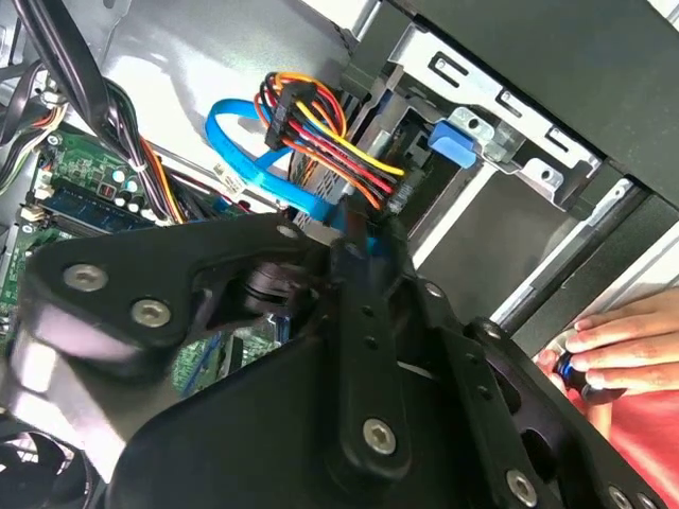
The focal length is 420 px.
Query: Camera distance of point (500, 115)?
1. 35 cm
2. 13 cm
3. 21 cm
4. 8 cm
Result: 2. 13 cm
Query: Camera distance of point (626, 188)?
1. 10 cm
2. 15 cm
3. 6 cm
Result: 2. 15 cm
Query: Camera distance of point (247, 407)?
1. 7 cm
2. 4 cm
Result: 1. 7 cm
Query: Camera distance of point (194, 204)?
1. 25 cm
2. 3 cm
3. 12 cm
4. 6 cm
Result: 1. 25 cm
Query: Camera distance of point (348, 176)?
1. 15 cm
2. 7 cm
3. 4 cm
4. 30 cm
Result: 1. 15 cm
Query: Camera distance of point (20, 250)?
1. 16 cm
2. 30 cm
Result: 2. 30 cm
